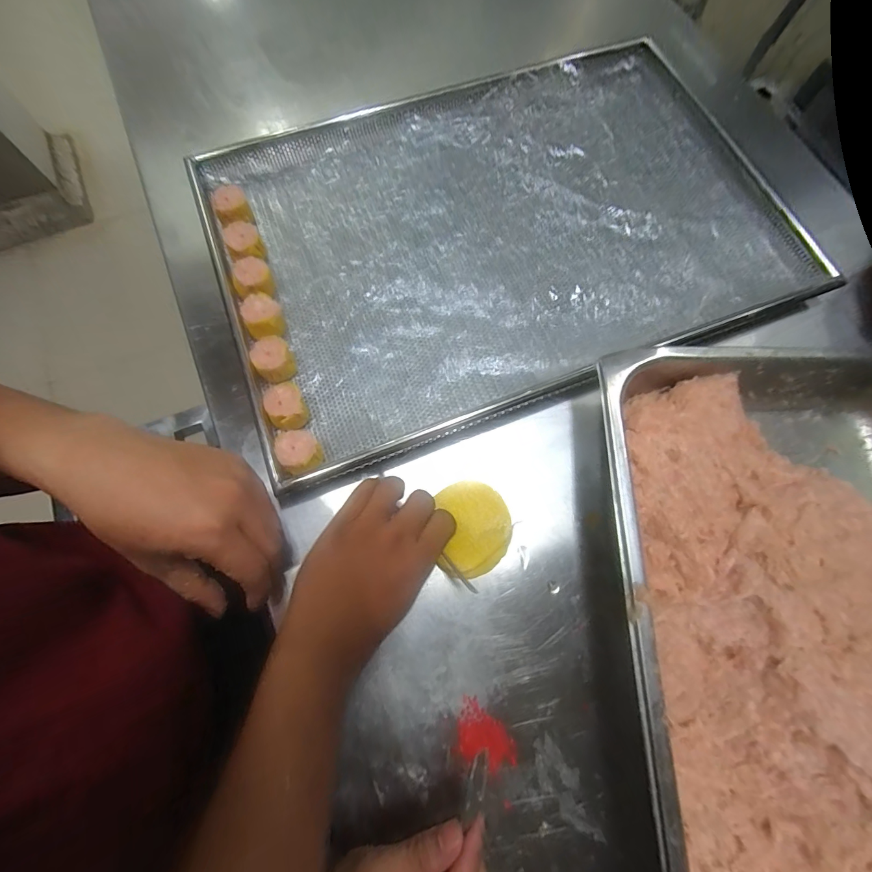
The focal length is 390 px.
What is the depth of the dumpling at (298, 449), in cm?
35.3
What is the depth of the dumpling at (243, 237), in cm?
42.7
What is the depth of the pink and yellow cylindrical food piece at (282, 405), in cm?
36.9
